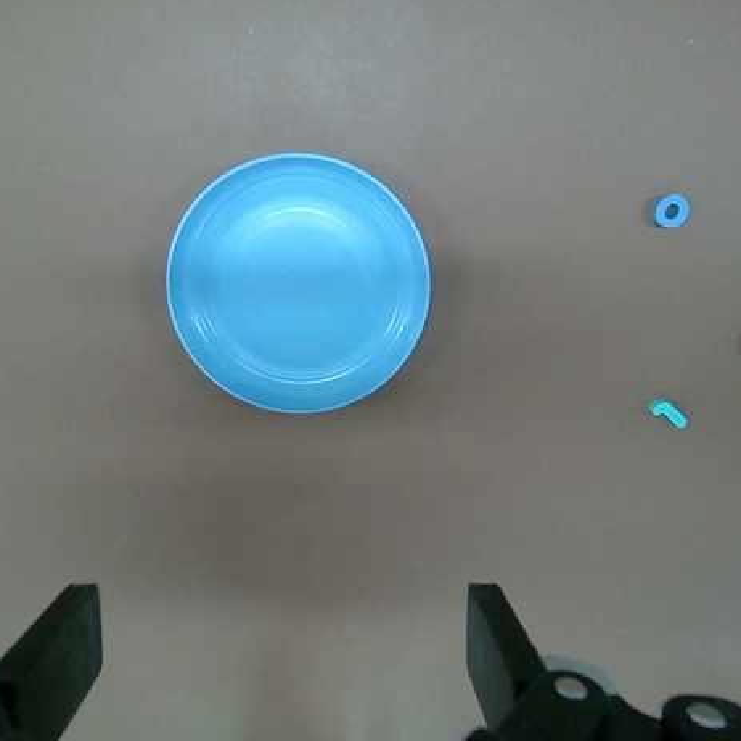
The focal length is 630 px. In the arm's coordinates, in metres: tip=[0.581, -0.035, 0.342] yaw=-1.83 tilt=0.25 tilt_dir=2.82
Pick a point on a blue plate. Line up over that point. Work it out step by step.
Blue plate: at (296, 283)
Going straight down, the gripper lands at: (316, 296)
Gap right in the picture ≈ -0.015 m
Gap up in the picture ≈ 0.010 m
Picture right, in the arm's axes = (cos(yaw), sin(yaw)) = (cos(-1.83), sin(-1.83)) = (-0.256, -0.967)
Picture up, in the arm's axes = (-sin(yaw), cos(yaw)) = (0.967, -0.256)
Move = gap right · picture right + gap up · picture up = -0.015 · (-0.256, -0.967) + 0.010 · (0.967, -0.256) = (0.014, 0.012) m
Target = tip + move = (0.581, -0.035) + (0.014, 0.012) = (0.595, -0.023) m
Distance to move = √(0.014² + 0.012²) = 0.018 m
Already lined up (within 0.02 m)? 0.018 < 0.02, so yes
